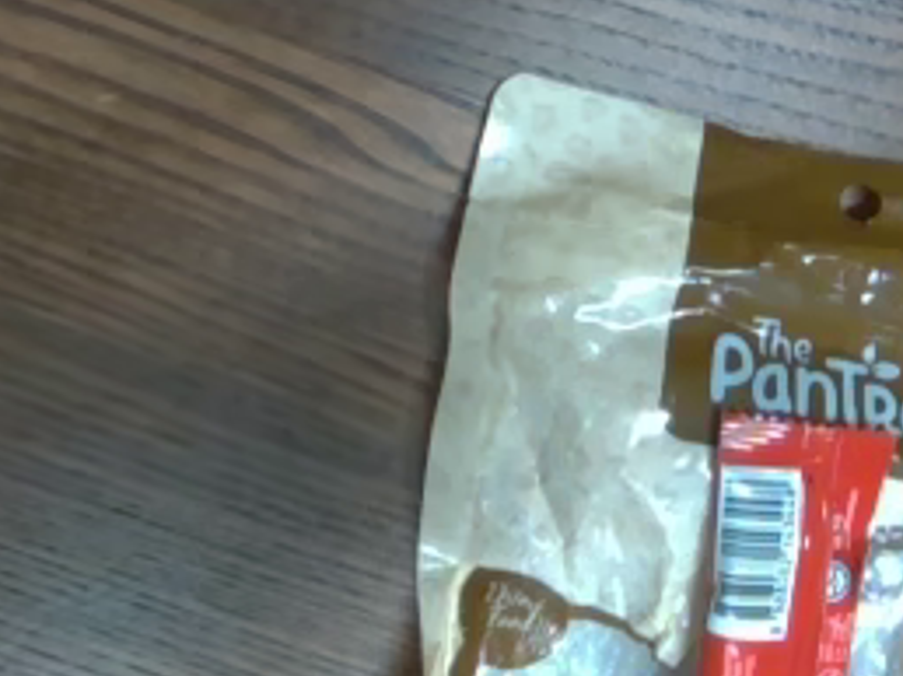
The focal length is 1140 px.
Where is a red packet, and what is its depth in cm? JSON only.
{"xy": [799, 467], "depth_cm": 21.3}
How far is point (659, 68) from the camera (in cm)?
23.3
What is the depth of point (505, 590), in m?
0.234
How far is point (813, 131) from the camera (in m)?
0.235
